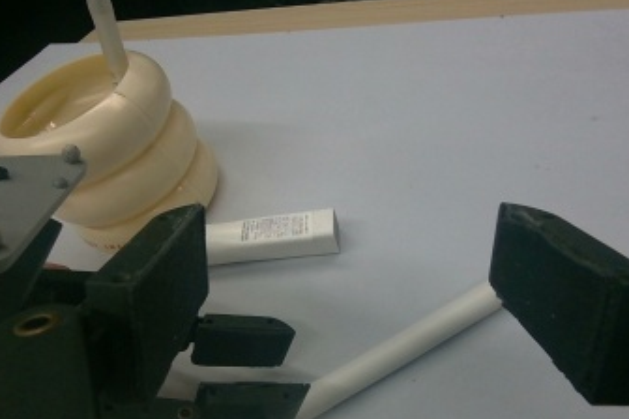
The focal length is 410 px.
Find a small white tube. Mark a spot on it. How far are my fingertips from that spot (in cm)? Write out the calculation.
Where the fingertips would meet: at (344, 226), depth ≈ 11.2 cm
Small white tube: at (272, 236), depth ≈ 22.1 cm
Ahead = object depth − fingertip depth = 22.1 − 11.2 = 10.9 cm
Right of the fingertips ≈ -3.0 cm
Down from the fingertips ≈ 1.2 cm
Distance = √(ahead² + right² + down²) = √(10.9² + (-3.0)² + 1.2²) = 11.4 cm
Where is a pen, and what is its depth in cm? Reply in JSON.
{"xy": [98, 2], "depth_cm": 20.7}
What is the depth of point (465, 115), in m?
0.27
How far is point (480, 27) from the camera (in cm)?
33.1
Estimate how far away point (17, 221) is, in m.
0.11
